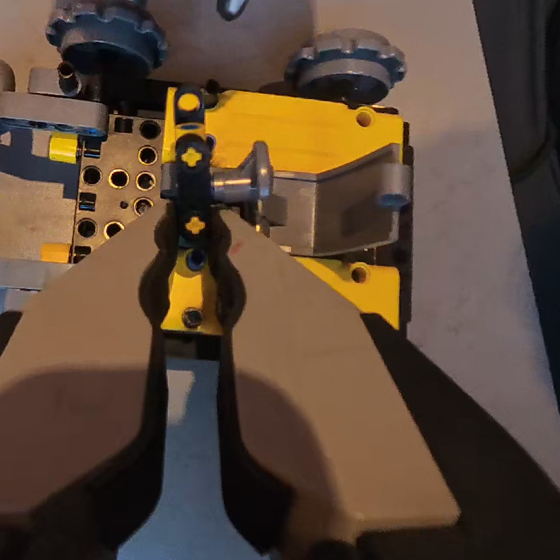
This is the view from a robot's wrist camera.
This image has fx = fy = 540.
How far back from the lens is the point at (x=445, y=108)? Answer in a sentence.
The camera is 223 mm from the point at (x=445, y=108).

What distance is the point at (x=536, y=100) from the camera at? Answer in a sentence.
I'd estimate 335 mm.

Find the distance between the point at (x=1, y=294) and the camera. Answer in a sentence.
The camera is 171 mm from the point at (x=1, y=294).

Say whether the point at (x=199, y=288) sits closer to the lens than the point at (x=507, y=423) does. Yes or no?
Yes.

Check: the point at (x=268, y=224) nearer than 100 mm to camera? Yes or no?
No.

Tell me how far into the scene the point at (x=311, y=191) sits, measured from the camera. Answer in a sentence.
It's roughly 161 mm from the lens.

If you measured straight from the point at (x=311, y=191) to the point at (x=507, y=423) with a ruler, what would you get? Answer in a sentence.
It's about 120 mm.

